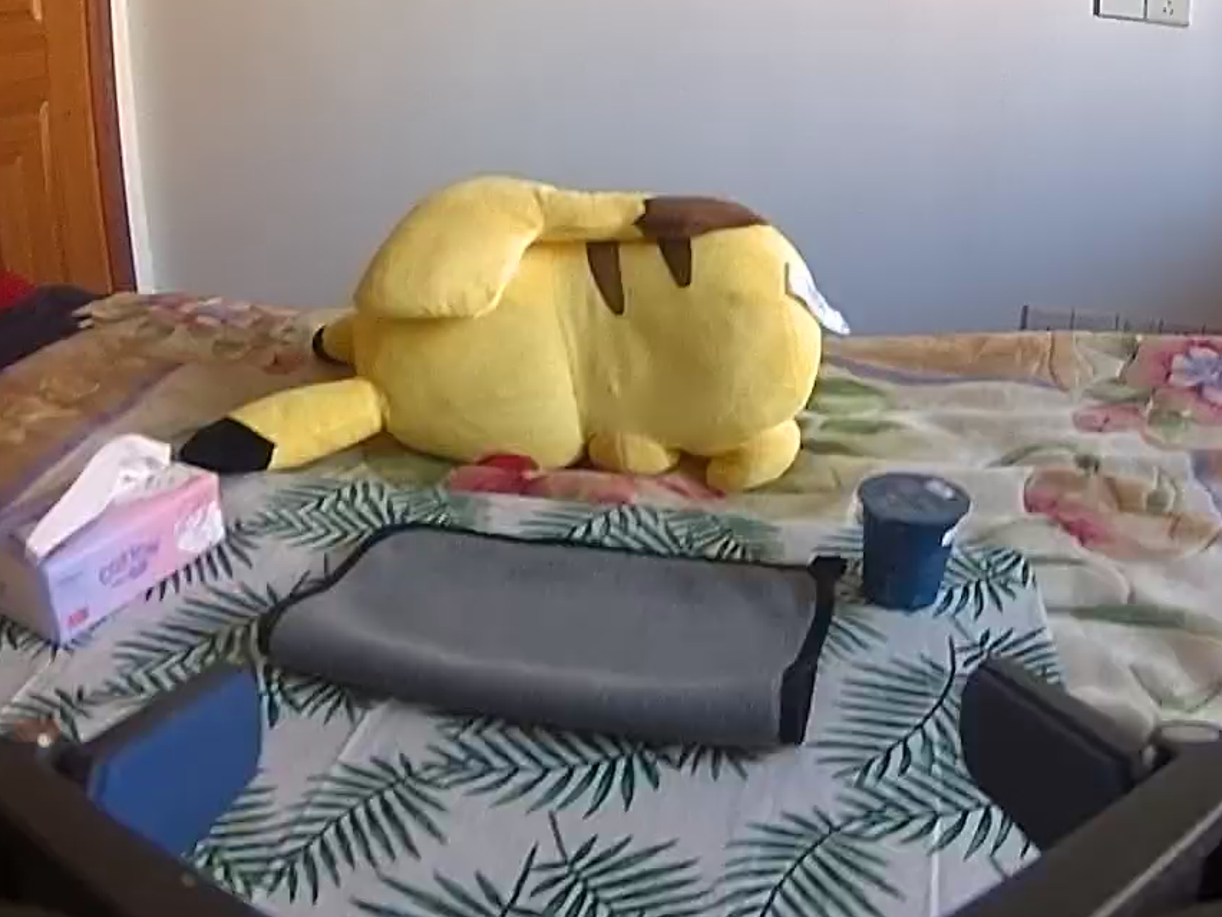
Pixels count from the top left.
Could the gripper sweep through the whole left half of the photo and hit the dark blue cup?
A. yes
B. no
Answer: B
Between the claim that the dark blue cup is further left than the grey underside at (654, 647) and the claim that the grey underside is further left than the dark blue cup, which is mistaken, the second claim or the first claim?
A. the first claim
B. the second claim
Answer: A
